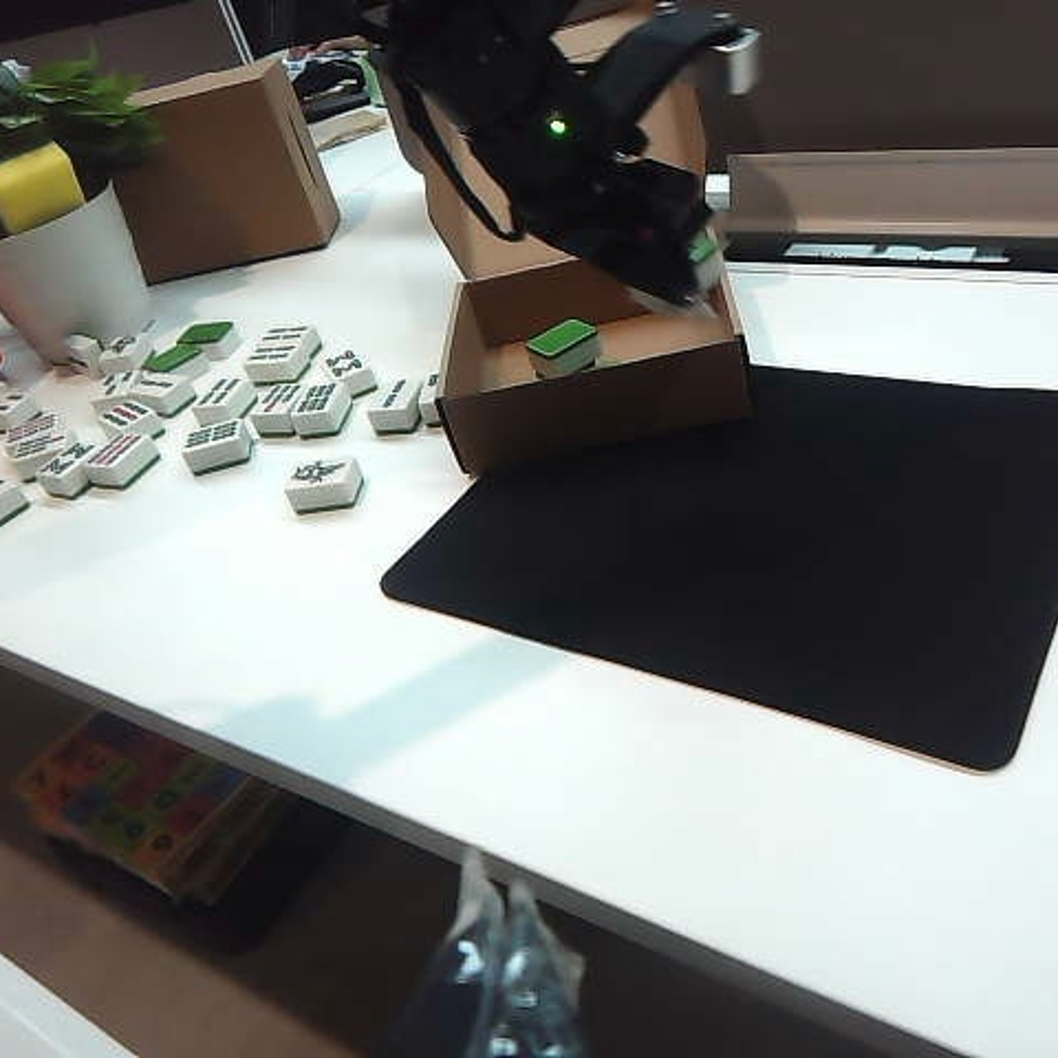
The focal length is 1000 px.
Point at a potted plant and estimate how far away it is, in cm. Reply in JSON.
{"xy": [65, 276], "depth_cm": 91.9}
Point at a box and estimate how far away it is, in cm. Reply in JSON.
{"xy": [232, 192], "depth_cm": 104.2}
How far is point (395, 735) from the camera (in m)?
0.509
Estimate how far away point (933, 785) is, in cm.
42.1
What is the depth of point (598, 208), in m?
0.465
